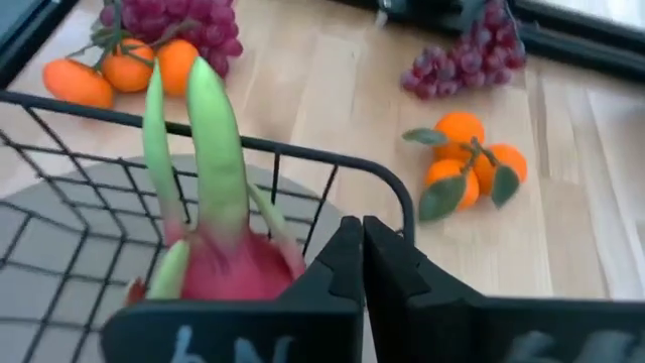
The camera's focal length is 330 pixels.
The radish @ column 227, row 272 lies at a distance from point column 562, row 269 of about 27.9 centimetres.
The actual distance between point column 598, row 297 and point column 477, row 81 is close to 21.2 centimetres.
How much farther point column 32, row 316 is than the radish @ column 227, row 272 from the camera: 6.8 centimetres.
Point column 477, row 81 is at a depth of 31.5 centimetres.
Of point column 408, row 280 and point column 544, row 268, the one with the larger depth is point column 544, row 268.
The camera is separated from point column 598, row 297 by 26.3 centimetres.
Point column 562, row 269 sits 26.9 centimetres from the camera.
